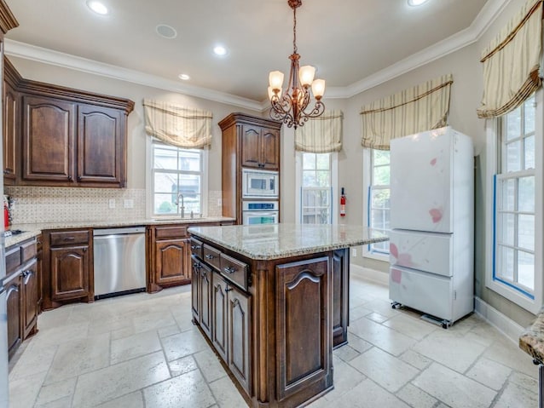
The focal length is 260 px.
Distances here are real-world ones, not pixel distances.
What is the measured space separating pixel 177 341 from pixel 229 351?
0.76m

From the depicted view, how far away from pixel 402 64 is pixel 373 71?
14.9 inches

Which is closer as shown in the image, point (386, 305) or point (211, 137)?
point (386, 305)

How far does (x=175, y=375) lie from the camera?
1840 millimetres

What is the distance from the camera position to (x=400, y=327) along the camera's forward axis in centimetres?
252

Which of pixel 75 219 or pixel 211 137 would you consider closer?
pixel 75 219

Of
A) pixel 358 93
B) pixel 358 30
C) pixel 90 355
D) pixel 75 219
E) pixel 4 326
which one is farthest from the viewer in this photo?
pixel 358 93

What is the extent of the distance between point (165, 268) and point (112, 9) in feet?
9.51

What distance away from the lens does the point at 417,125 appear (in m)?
3.28

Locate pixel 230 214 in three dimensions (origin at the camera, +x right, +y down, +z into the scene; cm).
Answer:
(-66, 16, 417)

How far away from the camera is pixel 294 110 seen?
2420 millimetres

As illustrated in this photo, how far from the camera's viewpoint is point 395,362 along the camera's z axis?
1982 millimetres

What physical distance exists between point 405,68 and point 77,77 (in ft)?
14.1

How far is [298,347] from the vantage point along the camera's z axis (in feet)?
5.03

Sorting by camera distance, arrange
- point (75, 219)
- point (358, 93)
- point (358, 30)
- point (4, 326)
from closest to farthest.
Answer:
point (4, 326), point (358, 30), point (75, 219), point (358, 93)

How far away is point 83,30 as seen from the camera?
9.22 feet

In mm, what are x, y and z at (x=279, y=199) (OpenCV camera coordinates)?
(123, -74, 4465)

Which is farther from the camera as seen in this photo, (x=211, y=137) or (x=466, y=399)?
(x=211, y=137)

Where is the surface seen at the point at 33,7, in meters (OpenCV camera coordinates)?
(-2.25, -1.86, 2.48)

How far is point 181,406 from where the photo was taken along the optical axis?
156 centimetres

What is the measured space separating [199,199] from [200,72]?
1.91 m

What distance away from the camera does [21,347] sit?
2147mm

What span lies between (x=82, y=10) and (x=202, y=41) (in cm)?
114
